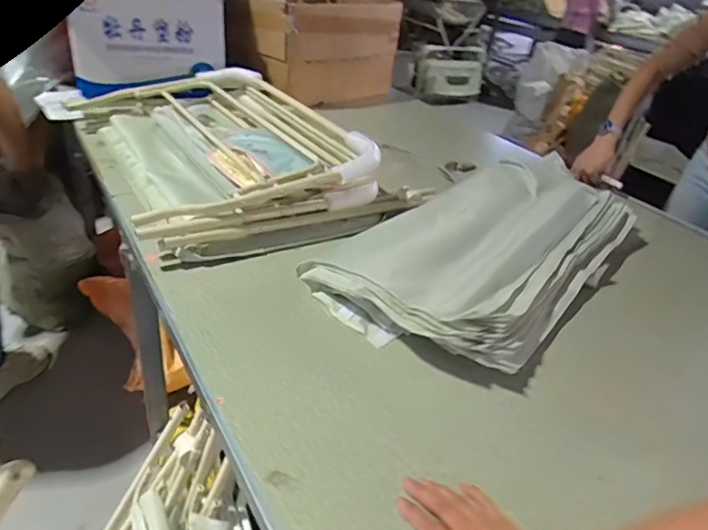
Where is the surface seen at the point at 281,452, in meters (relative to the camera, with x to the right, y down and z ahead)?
(-0.081, 0.211, 0.572)

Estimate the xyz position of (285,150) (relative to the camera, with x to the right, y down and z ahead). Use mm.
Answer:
(-141, -237, 1049)

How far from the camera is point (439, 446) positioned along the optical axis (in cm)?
60.8

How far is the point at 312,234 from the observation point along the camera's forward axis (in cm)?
99.2

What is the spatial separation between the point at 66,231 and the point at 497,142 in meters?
1.52

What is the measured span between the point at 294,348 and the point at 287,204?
0.33m

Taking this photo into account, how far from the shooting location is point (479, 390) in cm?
69.5

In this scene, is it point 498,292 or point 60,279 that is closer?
point 498,292

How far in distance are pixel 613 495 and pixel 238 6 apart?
65.81 inches

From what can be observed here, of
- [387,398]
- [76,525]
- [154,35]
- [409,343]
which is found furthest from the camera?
[154,35]

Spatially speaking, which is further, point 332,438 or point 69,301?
point 69,301

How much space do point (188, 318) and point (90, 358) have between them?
3.960 feet

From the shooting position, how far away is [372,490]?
21.46 inches

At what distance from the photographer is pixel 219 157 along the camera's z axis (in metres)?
1.07

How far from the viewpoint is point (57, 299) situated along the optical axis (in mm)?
1718

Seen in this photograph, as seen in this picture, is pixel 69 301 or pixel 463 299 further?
pixel 69 301

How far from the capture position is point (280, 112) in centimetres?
135.3

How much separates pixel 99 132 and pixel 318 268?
2.788 feet

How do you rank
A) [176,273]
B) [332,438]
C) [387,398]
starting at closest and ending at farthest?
[332,438] → [387,398] → [176,273]

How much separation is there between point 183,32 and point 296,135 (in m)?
0.53

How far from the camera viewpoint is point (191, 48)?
152.9 cm

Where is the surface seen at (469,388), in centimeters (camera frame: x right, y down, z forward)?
(15.8, 16.9, 69.4)

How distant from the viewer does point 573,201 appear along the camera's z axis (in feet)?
3.67
